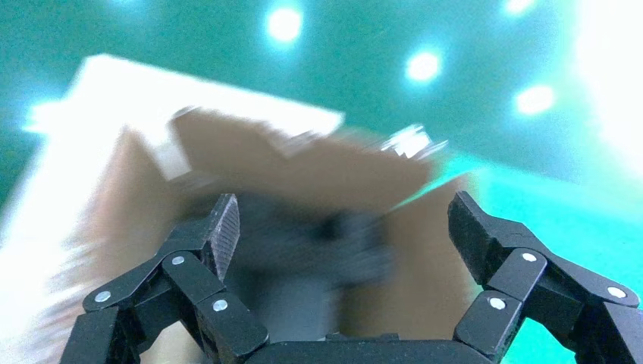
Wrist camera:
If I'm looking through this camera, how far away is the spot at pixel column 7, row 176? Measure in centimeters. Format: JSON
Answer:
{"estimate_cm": 36.2}
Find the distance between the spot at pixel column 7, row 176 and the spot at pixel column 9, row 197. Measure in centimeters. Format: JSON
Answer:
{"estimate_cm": 2.5}
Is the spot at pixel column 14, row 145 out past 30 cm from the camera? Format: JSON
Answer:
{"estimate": true}
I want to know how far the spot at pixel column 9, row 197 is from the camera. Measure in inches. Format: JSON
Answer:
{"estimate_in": 14.1}
